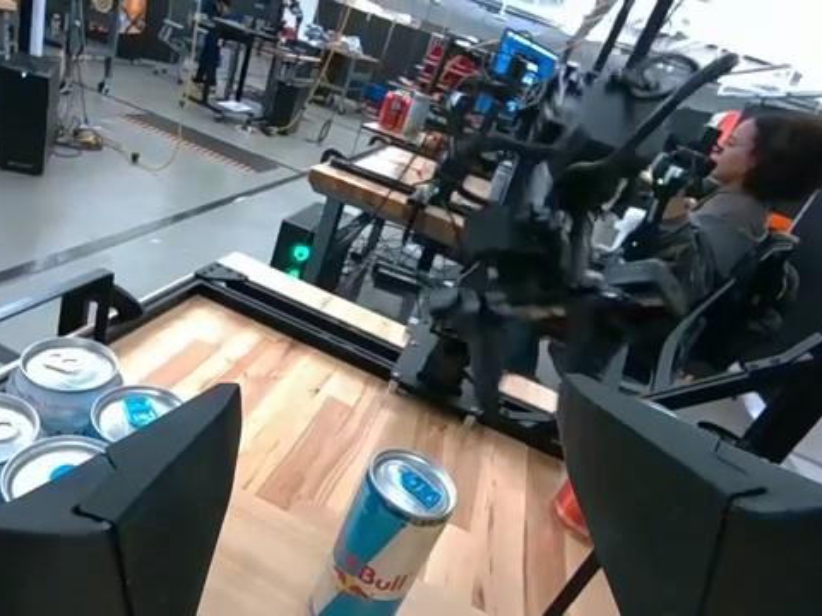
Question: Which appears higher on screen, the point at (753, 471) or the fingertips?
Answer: the fingertips

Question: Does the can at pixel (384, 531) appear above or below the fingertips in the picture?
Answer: below

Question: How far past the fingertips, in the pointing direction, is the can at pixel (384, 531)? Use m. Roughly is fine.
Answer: 0.15m

